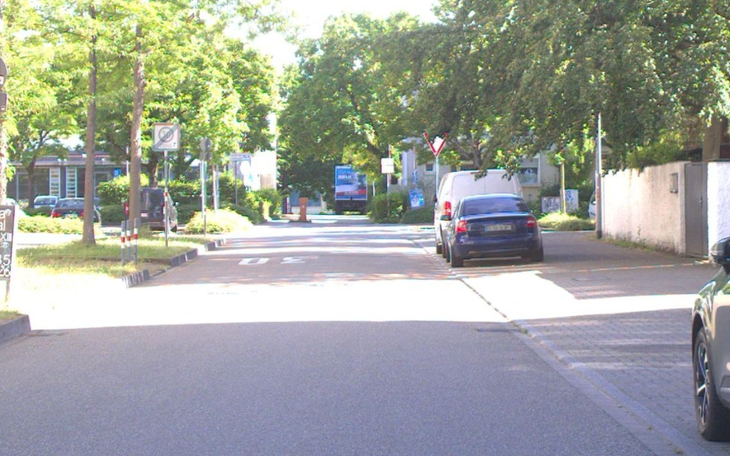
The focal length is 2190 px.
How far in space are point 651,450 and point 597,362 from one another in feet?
22.0

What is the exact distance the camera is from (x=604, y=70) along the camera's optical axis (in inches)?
1469

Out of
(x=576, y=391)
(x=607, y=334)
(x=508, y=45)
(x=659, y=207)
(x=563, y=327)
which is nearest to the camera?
(x=576, y=391)

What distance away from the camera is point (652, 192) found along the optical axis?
161ft

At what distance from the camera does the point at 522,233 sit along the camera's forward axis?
42361 mm

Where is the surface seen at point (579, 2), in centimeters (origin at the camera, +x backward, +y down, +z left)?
(-3809, -391, -373)

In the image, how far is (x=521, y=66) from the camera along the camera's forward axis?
41969mm

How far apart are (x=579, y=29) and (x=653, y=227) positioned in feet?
39.9

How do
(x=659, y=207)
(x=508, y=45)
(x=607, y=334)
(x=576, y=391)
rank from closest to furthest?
(x=576, y=391)
(x=607, y=334)
(x=508, y=45)
(x=659, y=207)

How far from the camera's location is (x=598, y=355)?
2010 centimetres

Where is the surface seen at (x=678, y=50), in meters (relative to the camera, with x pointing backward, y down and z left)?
(-39.78, -3.20, -5.71)

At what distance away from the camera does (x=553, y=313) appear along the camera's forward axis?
2682 cm

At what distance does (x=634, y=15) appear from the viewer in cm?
3892

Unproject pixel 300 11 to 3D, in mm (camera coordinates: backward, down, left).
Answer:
(-61550, -6024, 1822)

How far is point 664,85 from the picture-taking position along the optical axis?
39322 mm

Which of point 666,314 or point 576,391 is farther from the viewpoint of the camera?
point 666,314

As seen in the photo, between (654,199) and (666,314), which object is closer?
(666,314)

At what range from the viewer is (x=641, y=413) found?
15.2 meters

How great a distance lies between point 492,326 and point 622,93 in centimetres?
1436

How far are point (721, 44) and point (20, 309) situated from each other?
21.9m

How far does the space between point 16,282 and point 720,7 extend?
49.5 feet

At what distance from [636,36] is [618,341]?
17.0 m
